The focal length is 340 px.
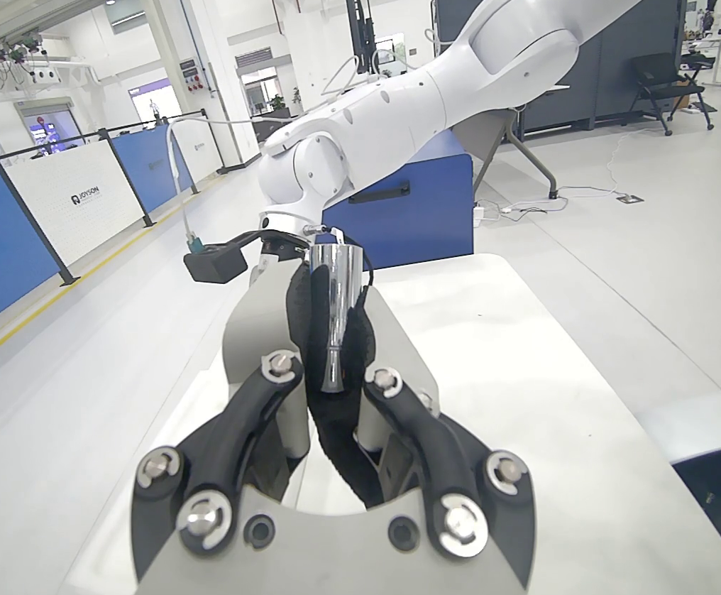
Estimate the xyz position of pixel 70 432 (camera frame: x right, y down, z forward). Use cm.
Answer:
(-125.3, 58.9, 133.0)

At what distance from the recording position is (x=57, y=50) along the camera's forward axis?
15.394 ft

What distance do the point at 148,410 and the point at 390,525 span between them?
166.0 centimetres

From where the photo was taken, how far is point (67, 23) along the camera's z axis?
15.405 ft

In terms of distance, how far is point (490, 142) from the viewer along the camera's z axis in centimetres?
247.6

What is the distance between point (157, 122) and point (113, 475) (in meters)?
5.03

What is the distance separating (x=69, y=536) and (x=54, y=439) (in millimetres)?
559

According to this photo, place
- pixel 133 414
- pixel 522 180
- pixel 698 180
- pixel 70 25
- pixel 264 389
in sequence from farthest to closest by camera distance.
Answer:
pixel 70 25 → pixel 522 180 → pixel 698 180 → pixel 133 414 → pixel 264 389

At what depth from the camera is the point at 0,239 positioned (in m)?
2.36

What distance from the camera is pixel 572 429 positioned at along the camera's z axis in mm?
398

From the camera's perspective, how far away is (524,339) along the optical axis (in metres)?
0.54

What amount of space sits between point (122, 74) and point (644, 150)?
23.342 feet

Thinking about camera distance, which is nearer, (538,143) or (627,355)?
(627,355)

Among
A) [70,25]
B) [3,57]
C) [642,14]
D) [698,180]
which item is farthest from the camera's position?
[70,25]

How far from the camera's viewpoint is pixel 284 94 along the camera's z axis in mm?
6855

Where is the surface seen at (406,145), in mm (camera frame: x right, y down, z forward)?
(56, -185, 414)

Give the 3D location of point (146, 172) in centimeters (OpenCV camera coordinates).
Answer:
(-277.3, -162.9, 412.4)

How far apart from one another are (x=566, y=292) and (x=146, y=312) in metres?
2.44

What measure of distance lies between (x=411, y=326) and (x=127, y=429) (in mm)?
1346

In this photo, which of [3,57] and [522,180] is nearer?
[522,180]

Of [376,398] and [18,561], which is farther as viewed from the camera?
[18,561]

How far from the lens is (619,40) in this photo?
344.6cm

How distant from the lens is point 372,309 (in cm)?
11.7
